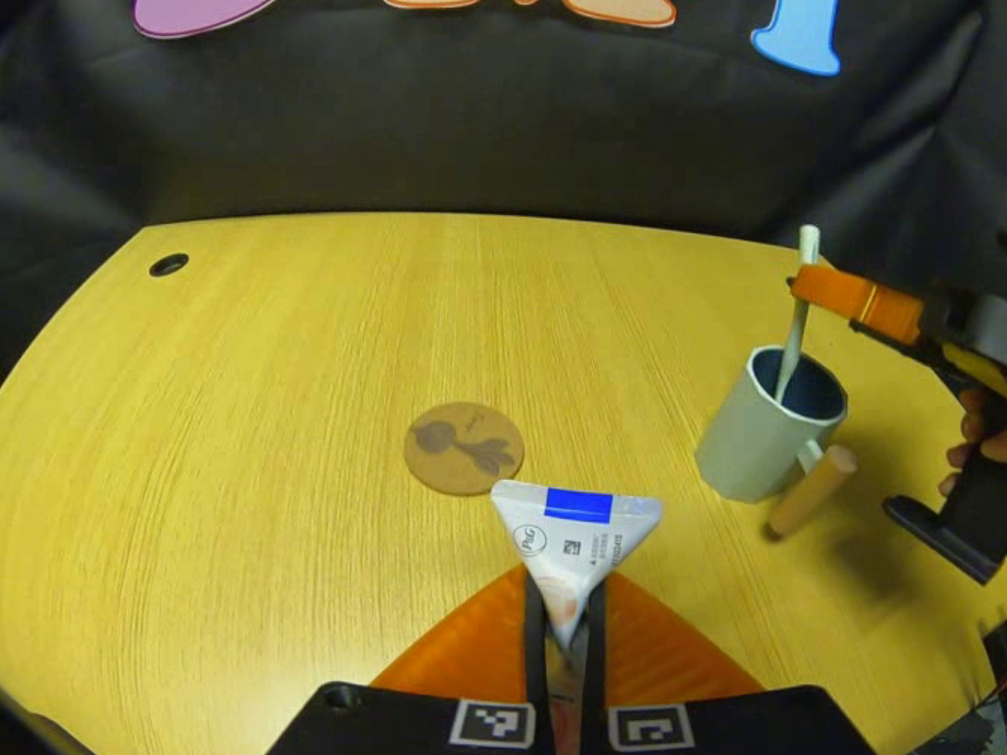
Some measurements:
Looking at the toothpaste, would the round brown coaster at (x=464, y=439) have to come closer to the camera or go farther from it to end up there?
closer
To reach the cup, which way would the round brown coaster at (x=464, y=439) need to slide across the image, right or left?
right
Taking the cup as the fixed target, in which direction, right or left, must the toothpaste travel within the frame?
right
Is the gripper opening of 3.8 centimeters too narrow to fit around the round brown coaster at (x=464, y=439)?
yes
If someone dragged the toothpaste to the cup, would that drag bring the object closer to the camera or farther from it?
farther
